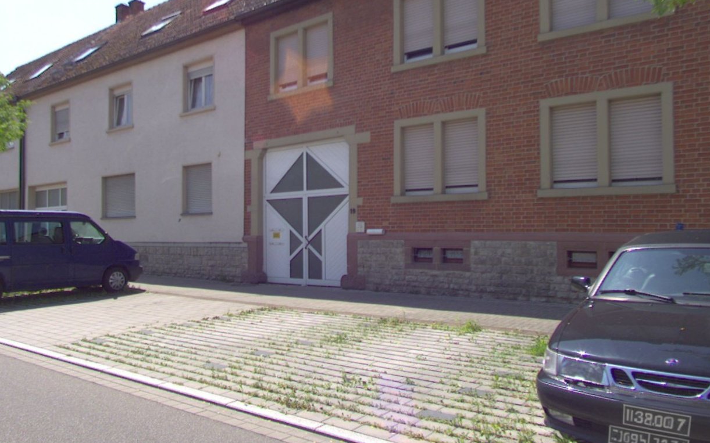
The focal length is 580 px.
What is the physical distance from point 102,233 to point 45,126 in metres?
12.2

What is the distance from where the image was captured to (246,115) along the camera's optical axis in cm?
1591

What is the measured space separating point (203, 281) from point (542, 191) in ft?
30.2

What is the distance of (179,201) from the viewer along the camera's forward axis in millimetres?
17421

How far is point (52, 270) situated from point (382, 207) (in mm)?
7422

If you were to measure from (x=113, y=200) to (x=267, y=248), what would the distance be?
7.43 meters

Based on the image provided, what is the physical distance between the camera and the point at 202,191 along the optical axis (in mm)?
17076

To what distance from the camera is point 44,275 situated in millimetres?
11688

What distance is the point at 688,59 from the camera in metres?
10.3

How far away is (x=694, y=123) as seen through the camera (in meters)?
10.2

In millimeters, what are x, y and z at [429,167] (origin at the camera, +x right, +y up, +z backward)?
(1585, 1153, -12977)

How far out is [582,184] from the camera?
11.3 m

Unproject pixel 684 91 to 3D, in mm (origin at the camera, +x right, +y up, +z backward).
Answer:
(5328, 2077, -10279)

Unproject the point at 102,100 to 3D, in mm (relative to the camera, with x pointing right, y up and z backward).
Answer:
(-9104, 4284, -19977)

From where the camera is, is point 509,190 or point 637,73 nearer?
point 637,73

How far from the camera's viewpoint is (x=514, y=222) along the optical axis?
11782mm

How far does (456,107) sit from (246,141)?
6.17 metres

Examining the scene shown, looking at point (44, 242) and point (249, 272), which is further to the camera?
point (249, 272)

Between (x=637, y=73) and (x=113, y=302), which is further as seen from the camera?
(x=113, y=302)

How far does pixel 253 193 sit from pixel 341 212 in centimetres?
286

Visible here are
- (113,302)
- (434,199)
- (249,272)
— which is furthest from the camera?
(249,272)

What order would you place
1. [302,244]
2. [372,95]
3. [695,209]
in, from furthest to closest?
[302,244] → [372,95] → [695,209]

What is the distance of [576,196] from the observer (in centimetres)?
1115
